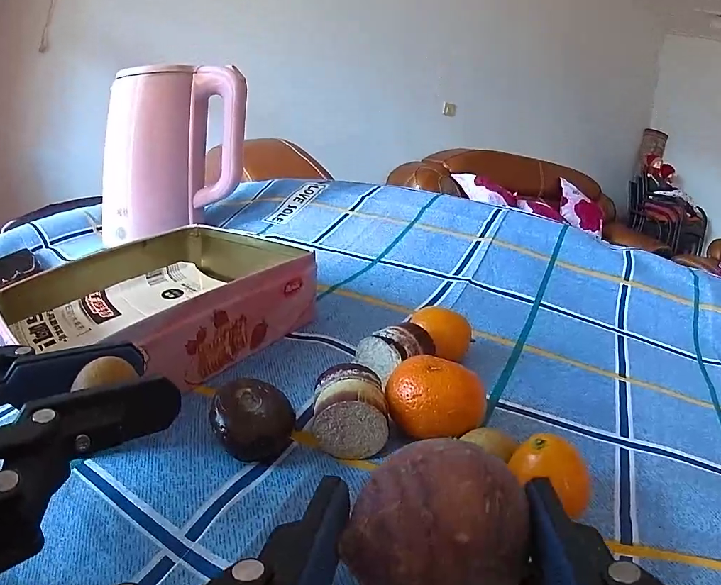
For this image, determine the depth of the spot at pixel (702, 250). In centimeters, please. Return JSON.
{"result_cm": 310.6}
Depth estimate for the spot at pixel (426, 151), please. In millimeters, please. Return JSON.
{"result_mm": 2787}
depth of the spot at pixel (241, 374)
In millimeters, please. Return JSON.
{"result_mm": 238}
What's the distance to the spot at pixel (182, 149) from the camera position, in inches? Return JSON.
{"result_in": 18.1}
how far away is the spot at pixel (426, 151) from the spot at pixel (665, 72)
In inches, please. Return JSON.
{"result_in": 119.3}
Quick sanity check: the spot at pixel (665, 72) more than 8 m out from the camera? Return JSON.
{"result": false}
